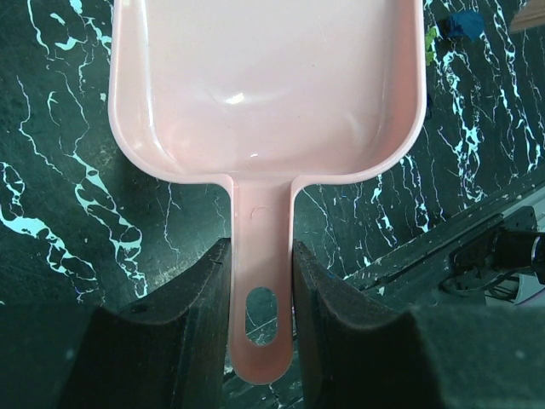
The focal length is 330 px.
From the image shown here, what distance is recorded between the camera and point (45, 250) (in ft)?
0.88

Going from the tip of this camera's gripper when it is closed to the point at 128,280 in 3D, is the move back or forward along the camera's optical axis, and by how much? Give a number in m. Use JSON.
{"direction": "forward", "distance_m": 0.145}

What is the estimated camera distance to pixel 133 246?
295mm

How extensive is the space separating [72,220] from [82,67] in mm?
128

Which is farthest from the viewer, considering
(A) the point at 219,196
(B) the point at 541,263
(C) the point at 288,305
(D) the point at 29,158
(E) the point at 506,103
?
(E) the point at 506,103

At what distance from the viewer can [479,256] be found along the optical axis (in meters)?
0.48

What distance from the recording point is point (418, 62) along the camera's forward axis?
14.5cm

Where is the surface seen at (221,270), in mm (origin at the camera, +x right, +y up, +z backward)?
(-14, -20, -105)

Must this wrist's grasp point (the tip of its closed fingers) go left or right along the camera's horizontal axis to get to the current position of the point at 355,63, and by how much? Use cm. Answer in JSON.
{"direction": "right", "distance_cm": 4.6}

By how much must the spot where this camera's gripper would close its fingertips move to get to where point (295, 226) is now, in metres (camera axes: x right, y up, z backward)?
(0.034, -0.002, -0.212)

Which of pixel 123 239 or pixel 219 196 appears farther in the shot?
pixel 219 196

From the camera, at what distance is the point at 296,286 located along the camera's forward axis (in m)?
0.11

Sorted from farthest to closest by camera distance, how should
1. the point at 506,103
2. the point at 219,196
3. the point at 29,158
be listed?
1. the point at 506,103
2. the point at 219,196
3. the point at 29,158

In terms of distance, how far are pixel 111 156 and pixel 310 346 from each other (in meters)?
0.26

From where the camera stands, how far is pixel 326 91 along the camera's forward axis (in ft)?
0.55

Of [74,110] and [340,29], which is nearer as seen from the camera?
[340,29]

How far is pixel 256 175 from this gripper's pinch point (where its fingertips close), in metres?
0.03

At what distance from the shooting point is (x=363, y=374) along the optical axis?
0.05 m

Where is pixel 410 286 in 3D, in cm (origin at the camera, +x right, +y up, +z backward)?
(18.9, -10.4, -43.5)

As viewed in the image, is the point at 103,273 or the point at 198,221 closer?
the point at 103,273

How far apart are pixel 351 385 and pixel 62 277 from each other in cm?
28.5

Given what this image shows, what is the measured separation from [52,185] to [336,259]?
0.29 meters

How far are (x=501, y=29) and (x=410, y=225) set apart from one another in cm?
34.5

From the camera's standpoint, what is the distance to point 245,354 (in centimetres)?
13.5

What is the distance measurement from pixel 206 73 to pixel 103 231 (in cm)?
18.4

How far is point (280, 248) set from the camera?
5.48 inches

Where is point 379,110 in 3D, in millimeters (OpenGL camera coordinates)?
(56, 48, -165)
